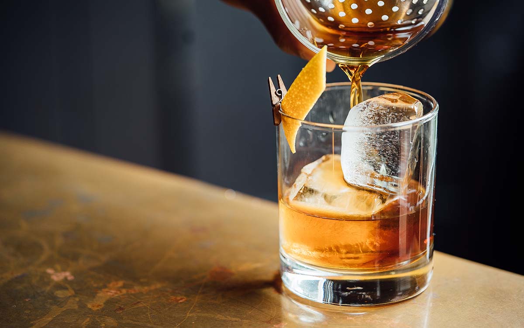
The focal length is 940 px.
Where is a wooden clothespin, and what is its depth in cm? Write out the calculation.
Location: (277, 98)
Opposite edges: (277, 75), (277, 125)
Size in the image = 125 − 75 = 50 px
Physical size ≈ 2.7 cm
Depth = focal length × physical size ÷ size in the image = 940 × 2.7 ÷ 50 = 50.8 cm
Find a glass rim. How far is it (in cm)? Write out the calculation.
Location: (374, 127)
Opposite edges: (283, 115), (437, 104)
Size in the image = √((437 − 283)² + (115 − 104)²) = 154 px
Physical size ≈ 8.0 cm
Depth = focal length × physical size ÷ size in the image = 940 × 8.0 ÷ 154 = 48.8 cm
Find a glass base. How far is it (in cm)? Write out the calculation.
Location: (356, 283)
Opposite edges: (282, 281), (428, 284)
Size in the image = √((428 − 282)² + (284 − 281)²) = 146 px
Physical size ≈ 7.8 cm
Depth = focal length × physical size ÷ size in the image = 940 × 7.8 ÷ 146 = 50.2 cm
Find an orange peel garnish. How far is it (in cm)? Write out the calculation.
Location: (303, 95)
Opposite edges: (285, 138), (325, 45)
Size in the image = √((325 − 285)² + (138 − 45)²) = 101 px
Physical size ≈ 5.3 cm
Depth = focal length × physical size ÷ size in the image = 940 × 5.3 ÷ 101 = 49.3 cm
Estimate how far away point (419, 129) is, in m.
0.485
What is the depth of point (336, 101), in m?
0.540
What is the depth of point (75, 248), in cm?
59.8
